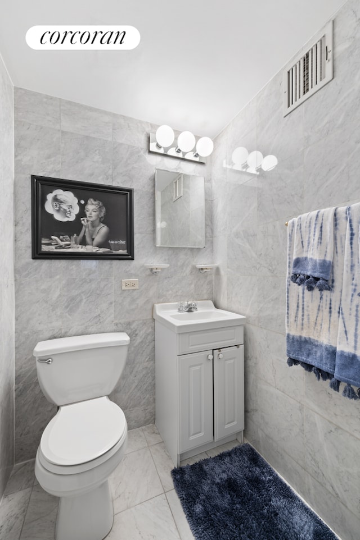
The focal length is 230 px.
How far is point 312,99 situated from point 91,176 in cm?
139

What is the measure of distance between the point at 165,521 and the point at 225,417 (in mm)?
603

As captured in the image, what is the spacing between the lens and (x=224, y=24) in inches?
44.0

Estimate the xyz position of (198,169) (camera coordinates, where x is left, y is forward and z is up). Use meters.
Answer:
(-0.16, 2.01, 0.88)

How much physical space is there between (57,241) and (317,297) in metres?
1.55

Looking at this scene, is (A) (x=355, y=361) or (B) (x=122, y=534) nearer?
(A) (x=355, y=361)

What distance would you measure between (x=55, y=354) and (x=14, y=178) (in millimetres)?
1116

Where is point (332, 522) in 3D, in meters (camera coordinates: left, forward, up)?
(-0.69, 1.05, -1.15)

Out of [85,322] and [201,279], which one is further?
[201,279]

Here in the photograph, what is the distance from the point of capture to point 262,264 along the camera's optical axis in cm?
150

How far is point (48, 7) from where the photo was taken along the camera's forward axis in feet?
3.40

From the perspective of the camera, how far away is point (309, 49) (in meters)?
1.17

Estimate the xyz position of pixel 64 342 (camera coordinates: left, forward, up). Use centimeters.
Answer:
(70, 141, -45)

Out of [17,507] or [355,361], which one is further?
[17,507]

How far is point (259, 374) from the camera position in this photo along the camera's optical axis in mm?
1513

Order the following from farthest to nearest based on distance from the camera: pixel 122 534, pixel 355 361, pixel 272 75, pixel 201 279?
pixel 201 279, pixel 272 75, pixel 122 534, pixel 355 361

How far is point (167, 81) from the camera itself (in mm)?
1433

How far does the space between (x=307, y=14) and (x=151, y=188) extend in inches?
48.6

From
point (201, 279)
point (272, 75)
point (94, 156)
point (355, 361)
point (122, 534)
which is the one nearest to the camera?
point (355, 361)

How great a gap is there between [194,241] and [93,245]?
805 mm

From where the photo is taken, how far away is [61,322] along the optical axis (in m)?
1.54

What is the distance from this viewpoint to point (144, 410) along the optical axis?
1786 millimetres

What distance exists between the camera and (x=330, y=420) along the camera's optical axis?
41.9 inches
